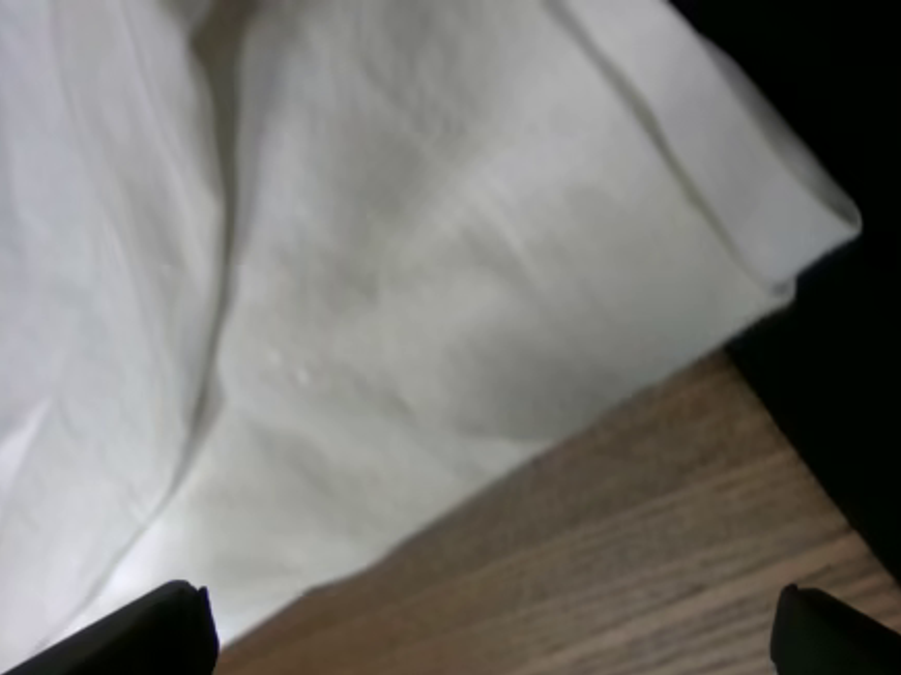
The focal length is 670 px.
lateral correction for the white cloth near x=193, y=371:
Left.
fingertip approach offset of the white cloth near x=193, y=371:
0.083 m.
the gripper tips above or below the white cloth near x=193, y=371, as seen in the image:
Below.
